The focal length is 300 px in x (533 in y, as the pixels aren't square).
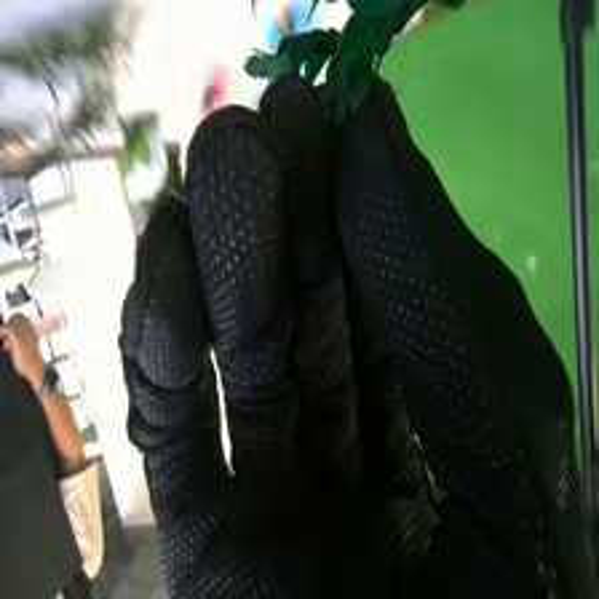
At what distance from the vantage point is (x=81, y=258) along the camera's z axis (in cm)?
287.7

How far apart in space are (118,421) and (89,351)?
1.630 feet

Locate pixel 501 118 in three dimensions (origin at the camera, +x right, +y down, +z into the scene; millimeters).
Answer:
(735, -371, 1106)

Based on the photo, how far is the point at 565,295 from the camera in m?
1.161

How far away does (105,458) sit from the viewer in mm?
3291

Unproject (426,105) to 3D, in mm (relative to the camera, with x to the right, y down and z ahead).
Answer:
(477, -415, 1157)

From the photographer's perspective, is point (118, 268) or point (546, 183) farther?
point (118, 268)

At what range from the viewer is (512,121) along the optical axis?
1.101 meters

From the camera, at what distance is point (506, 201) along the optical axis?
3.756 feet

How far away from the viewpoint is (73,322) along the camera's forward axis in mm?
3035

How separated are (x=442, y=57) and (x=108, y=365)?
328.6 cm

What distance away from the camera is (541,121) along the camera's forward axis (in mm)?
1087

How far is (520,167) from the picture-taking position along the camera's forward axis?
1.121 metres

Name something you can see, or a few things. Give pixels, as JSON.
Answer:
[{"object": "leafy green sprig", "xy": [362, 46]}]

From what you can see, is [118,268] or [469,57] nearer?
[469,57]

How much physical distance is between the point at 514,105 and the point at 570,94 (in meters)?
0.819

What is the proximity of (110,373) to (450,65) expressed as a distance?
3.308 meters

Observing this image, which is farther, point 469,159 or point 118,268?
point 118,268
